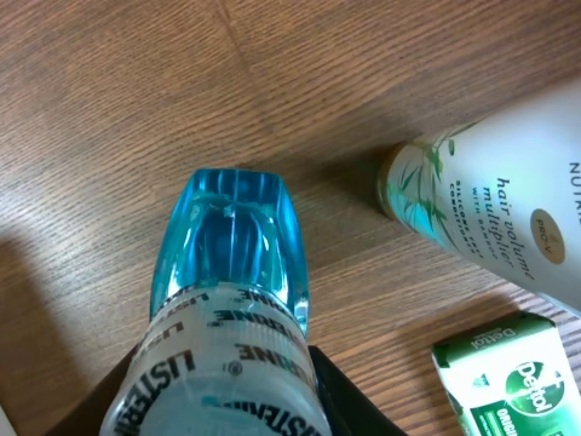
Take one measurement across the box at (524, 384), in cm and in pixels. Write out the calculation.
Real size ≈ 5.6 cm
Edges: (454, 410), (569, 368)
Size in the image = √((569 - 454)² + (410 - 368)²) = 122 px
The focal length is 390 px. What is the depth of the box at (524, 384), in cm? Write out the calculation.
Distance = focal length · real size / size in the image = 390 · 5.6 / 122 = 17.9 cm
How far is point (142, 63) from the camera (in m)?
0.217
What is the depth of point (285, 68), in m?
0.209
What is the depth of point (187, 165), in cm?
22.1
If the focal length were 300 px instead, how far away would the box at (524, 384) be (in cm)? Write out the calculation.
Distance = focal length · real size / size in the image = 300 · 5.6 / 122 = 13.8 cm
